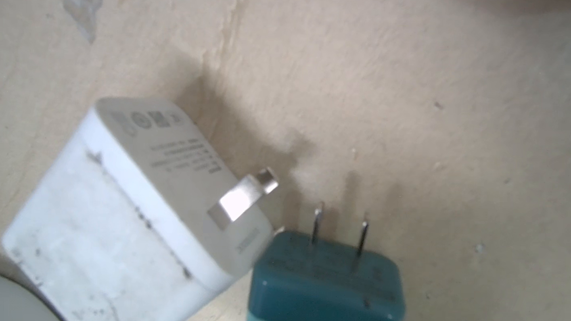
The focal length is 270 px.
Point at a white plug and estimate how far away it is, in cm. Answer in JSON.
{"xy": [126, 240], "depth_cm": 6.8}
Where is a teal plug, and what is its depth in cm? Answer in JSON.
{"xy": [325, 314], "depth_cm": 6.9}
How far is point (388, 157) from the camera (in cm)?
8.2
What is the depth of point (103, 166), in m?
0.07
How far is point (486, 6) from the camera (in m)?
0.07
